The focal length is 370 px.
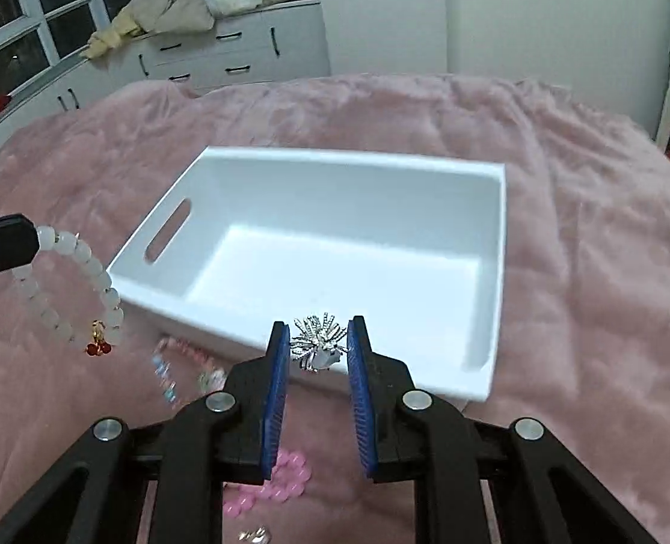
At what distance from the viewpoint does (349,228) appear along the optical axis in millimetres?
355

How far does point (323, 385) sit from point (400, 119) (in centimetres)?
36.6

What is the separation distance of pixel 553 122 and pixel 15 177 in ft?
3.593

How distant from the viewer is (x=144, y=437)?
7.2 centimetres

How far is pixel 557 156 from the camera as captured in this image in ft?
1.265

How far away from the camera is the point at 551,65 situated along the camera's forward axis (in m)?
0.905

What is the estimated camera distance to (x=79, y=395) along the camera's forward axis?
0.278 meters

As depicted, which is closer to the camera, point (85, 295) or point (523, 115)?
point (85, 295)

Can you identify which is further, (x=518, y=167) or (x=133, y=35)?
(x=133, y=35)

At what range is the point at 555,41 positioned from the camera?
84.0cm

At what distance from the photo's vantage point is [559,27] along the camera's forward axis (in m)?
0.800

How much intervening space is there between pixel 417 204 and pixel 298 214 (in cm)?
12.3

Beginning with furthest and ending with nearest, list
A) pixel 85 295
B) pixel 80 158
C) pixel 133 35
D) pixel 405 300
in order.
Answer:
pixel 133 35, pixel 80 158, pixel 85 295, pixel 405 300

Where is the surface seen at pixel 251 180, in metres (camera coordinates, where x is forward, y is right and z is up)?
(0.349, -0.082, 0.089)

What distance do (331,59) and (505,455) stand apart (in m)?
1.224

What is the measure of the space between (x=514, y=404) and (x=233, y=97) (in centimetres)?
66.2

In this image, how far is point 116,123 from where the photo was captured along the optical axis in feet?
1.865

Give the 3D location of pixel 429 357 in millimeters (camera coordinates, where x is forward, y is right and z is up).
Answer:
(284, 76, -69)

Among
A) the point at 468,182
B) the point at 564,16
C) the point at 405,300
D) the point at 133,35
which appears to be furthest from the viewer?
the point at 133,35

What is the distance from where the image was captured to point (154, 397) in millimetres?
285

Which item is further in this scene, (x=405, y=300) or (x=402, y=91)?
(x=402, y=91)

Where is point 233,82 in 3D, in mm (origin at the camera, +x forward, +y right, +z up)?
(1538, -481, 890)

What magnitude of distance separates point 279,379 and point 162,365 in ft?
0.863
